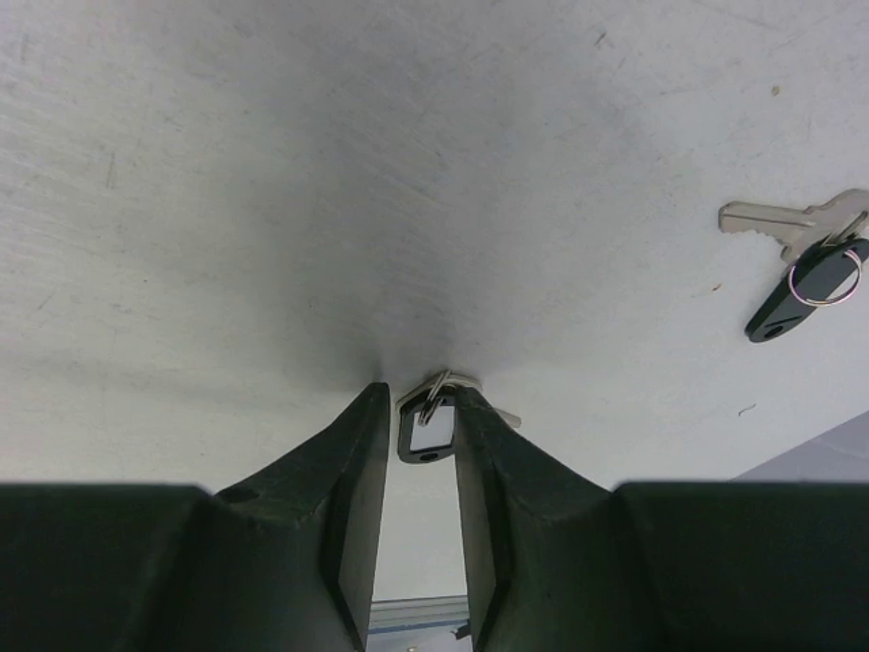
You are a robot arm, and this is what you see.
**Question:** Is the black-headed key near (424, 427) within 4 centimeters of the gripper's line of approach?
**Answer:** Yes

